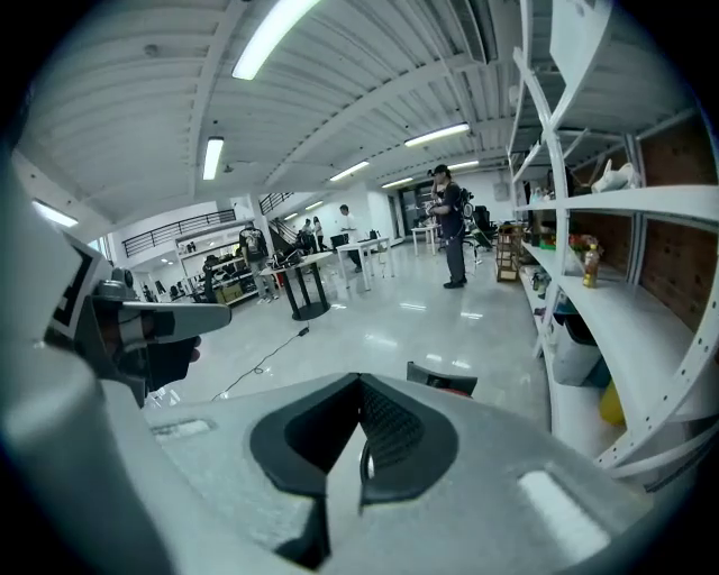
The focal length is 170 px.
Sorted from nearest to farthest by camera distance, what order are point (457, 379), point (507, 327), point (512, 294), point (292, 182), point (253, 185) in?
1. point (457, 379)
2. point (507, 327)
3. point (512, 294)
4. point (253, 185)
5. point (292, 182)

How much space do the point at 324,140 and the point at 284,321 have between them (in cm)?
306.6

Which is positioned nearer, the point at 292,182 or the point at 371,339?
the point at 371,339

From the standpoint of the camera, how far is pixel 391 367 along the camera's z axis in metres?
1.146

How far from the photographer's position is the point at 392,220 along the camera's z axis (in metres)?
5.208

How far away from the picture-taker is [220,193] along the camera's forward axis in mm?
3053

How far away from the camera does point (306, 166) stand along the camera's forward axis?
344.0 cm

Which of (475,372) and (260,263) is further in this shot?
(260,263)

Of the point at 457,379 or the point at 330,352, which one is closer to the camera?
the point at 457,379

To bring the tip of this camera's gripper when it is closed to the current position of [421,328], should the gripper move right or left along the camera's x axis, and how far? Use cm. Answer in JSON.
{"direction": "right", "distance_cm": 57.3}

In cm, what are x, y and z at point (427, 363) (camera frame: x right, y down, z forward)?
(47.4, 52.3, 110.8)

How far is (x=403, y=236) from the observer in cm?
536.5

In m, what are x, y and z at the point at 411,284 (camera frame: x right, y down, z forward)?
(0.801, -0.082, 2.600)

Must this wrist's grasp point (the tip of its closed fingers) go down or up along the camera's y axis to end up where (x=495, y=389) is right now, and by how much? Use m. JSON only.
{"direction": "down", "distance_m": 0.530}

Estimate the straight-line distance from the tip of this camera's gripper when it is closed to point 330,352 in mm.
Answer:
1455

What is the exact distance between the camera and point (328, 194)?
5025 millimetres

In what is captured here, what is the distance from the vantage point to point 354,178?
475.3cm

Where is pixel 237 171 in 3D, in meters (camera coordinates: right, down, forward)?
(-2.572, -2.485, 2.653)

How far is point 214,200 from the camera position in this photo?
9.772ft

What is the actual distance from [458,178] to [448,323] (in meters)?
5.042

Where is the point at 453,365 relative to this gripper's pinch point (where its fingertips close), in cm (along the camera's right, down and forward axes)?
(64.0, 46.5, 91.5)

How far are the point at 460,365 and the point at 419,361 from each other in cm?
28.5

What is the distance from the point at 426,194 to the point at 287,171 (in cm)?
402.7

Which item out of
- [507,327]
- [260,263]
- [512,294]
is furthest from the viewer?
[260,263]

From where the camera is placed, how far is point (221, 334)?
2.156 m

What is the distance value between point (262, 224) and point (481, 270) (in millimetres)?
5041

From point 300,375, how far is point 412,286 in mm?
1947
